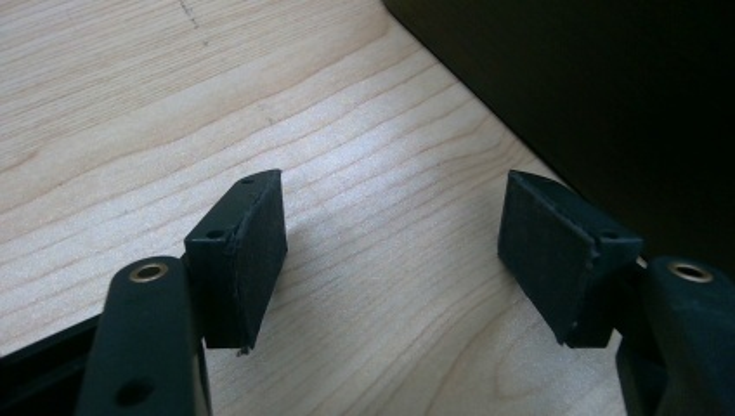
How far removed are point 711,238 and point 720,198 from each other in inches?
0.48

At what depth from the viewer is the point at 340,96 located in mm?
135

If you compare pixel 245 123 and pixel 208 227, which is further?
pixel 245 123

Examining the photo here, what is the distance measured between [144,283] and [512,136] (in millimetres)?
117

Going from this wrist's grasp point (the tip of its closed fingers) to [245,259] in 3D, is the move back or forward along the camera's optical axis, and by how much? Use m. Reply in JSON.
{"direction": "back", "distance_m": 0.040}

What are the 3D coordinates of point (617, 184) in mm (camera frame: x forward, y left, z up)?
(103, -69, 7)

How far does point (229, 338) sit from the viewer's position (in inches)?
2.79

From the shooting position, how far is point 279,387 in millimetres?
94

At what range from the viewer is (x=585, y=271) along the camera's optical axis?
7.0 centimetres

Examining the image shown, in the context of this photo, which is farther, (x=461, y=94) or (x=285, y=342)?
(x=461, y=94)

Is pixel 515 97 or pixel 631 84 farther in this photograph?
pixel 515 97

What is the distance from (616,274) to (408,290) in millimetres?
52

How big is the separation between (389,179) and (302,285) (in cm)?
4.3

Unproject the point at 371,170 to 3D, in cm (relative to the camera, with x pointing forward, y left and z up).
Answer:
(12.2, -0.1, 1.2)

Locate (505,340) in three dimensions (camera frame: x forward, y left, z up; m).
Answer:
(0.102, -0.037, -0.036)

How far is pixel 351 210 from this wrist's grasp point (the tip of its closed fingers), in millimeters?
16

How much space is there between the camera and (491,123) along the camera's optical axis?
13.2 centimetres

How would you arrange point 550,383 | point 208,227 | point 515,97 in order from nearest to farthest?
point 208,227, point 550,383, point 515,97

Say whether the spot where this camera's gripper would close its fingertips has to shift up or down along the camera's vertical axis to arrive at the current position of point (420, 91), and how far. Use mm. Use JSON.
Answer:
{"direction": "up", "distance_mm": 45}

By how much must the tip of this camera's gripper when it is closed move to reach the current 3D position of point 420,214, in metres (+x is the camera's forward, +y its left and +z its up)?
(0.005, -0.006, 0.000)

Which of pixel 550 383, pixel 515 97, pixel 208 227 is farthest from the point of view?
pixel 515 97

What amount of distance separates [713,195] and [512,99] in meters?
0.06

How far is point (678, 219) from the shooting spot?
93 millimetres

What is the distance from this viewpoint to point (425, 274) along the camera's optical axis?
10.8 cm

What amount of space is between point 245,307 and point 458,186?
7.7cm

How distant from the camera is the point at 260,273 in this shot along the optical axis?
79mm

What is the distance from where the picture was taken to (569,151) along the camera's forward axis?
4.41 inches
